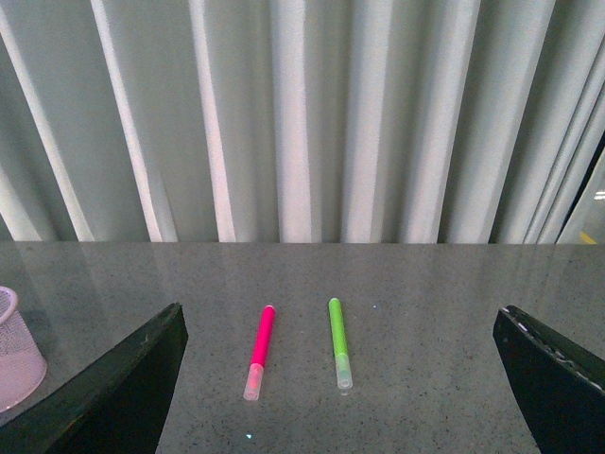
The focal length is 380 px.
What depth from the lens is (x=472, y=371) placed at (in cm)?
42.0

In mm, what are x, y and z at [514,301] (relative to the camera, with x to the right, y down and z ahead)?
(300, 99, 529)

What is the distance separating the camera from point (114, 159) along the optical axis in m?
0.638

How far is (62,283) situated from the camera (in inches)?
22.49

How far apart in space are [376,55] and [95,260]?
54.4 centimetres

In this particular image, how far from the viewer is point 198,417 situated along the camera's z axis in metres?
0.373

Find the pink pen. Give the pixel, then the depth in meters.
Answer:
(260, 351), 0.433 meters

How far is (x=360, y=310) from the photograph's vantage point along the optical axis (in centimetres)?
51.1

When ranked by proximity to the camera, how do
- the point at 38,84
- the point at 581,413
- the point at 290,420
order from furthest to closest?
the point at 38,84
the point at 290,420
the point at 581,413

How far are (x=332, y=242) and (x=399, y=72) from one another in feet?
1.033

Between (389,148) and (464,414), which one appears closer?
(464,414)

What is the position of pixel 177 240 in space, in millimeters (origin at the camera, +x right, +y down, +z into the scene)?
(-231, 17, 691)

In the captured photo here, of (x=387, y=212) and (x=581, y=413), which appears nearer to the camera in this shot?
(x=581, y=413)

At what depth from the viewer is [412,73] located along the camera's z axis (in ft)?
1.834

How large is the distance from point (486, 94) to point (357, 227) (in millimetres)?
284

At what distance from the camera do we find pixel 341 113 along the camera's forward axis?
0.599m

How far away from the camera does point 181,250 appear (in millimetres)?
654

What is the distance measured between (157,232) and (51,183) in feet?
0.677
